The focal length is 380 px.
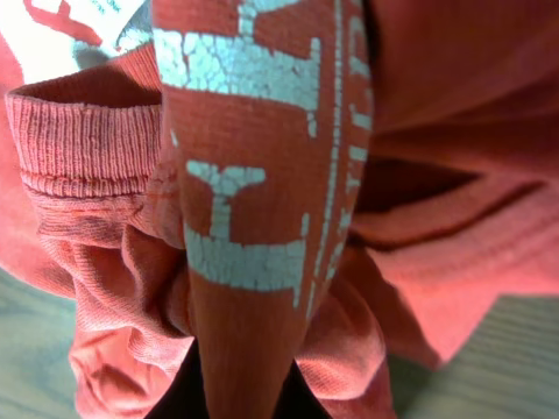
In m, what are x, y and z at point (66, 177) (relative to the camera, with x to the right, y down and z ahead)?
(-0.062, -0.009, 0.104)

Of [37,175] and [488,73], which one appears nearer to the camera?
[37,175]

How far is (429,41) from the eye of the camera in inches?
4.86

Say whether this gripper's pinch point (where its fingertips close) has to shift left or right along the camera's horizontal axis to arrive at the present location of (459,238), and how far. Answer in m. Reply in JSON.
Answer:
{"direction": "right", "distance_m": 0.076}

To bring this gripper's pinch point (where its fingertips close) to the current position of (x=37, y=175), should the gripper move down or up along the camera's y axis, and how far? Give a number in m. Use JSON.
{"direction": "up", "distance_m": 0.045}

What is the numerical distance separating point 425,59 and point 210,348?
0.360ft

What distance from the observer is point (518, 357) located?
0.585ft

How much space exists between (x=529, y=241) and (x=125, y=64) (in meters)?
0.15

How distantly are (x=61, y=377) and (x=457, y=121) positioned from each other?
0.741 feet

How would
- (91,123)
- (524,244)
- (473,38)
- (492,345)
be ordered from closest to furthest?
(91,123)
(473,38)
(524,244)
(492,345)

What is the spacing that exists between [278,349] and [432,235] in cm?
9.6

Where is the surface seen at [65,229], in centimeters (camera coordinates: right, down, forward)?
(-6.5, 0.6, 11.0)

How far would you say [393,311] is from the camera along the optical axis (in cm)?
16.3

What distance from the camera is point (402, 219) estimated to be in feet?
0.49

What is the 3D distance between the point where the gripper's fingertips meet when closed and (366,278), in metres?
0.08

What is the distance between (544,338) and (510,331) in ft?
0.05

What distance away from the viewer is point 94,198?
0.11m

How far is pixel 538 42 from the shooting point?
0.411 ft

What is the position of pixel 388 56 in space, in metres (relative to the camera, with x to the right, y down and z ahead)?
(0.035, -0.049, 0.125)

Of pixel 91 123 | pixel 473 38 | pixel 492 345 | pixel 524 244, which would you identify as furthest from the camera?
pixel 492 345

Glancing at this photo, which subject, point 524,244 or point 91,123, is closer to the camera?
point 91,123

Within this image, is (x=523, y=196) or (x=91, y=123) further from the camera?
(x=523, y=196)

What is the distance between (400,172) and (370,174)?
1.0 centimetres

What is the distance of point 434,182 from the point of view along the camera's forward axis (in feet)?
0.47

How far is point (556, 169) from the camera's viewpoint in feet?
0.45

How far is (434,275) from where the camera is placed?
0.15 metres

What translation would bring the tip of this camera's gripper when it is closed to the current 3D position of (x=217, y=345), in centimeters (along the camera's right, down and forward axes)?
(-0.2, -0.8, -2.2)
